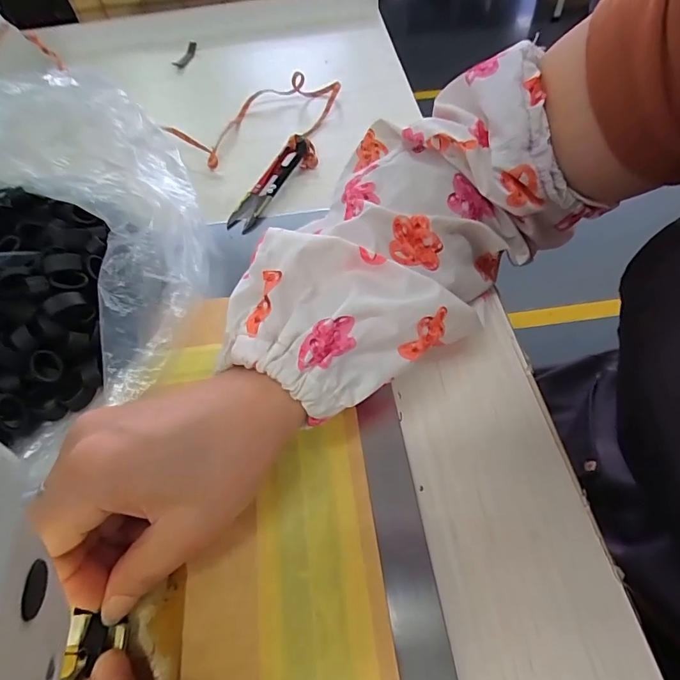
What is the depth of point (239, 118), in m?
0.379
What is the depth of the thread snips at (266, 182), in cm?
34.1
